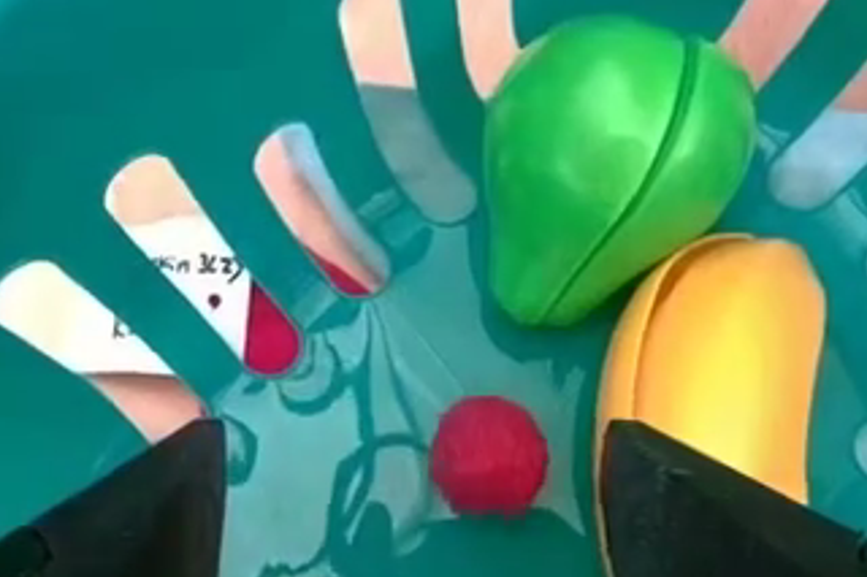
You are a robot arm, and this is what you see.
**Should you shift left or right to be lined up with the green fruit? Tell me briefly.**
Pretty sure it's right.

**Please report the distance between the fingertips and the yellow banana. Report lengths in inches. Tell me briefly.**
approx 3 in

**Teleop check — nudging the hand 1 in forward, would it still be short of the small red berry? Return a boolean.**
true

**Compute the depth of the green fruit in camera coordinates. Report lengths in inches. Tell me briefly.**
6 in from the camera.

